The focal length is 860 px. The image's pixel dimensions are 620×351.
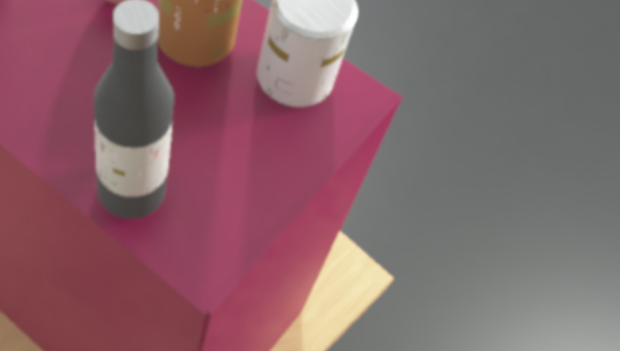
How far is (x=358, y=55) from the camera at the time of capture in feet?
9.212

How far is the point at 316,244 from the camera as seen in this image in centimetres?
98.2

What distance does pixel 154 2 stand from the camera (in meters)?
0.855

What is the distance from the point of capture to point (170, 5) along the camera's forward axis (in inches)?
29.74

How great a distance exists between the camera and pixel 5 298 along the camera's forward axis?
3.760ft

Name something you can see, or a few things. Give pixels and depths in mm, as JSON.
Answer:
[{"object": "bottle", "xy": [133, 117], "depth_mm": 604}]

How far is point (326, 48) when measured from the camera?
0.745 metres

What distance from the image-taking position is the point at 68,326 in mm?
1019

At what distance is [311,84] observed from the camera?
2.582 ft
